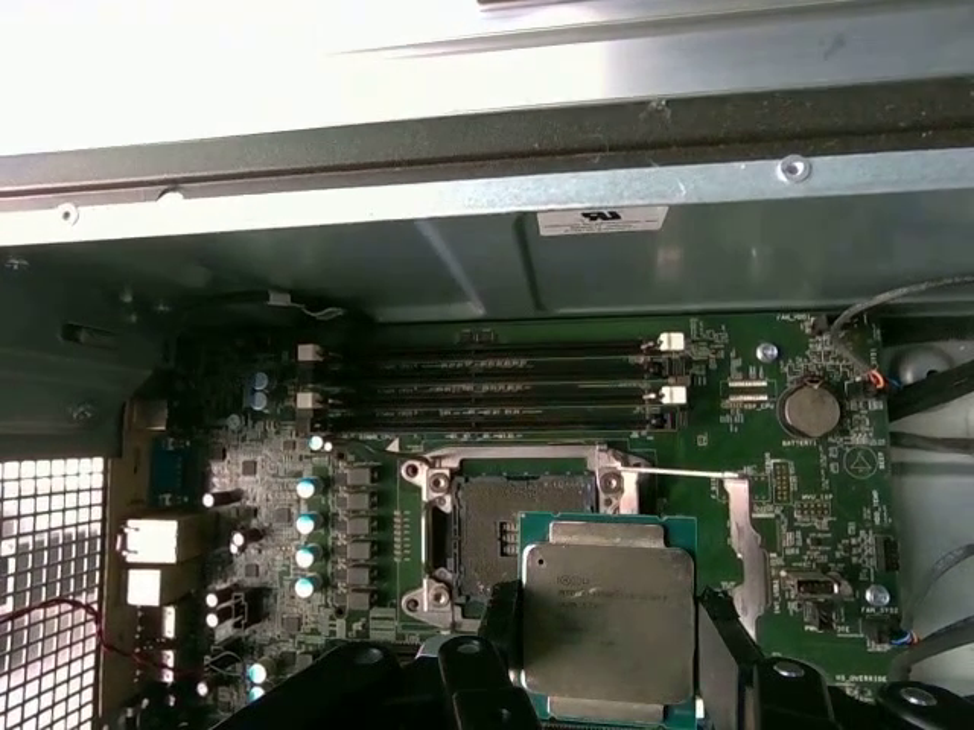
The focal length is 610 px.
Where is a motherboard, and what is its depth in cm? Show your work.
Location: (376, 460)
Edge pixels: (219, 522), (891, 499)
Size in the image = sqrt((891 - 219)**2 + (522 - 499)**2) = 672 px
Actual size ~ 27.6 cm
Distance = focal length * actual size / size in the image = 610 * 27.6 / 672 = 25.1 cm
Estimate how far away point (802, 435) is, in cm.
23.2
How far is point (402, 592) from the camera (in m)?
0.252
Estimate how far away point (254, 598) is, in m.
0.259
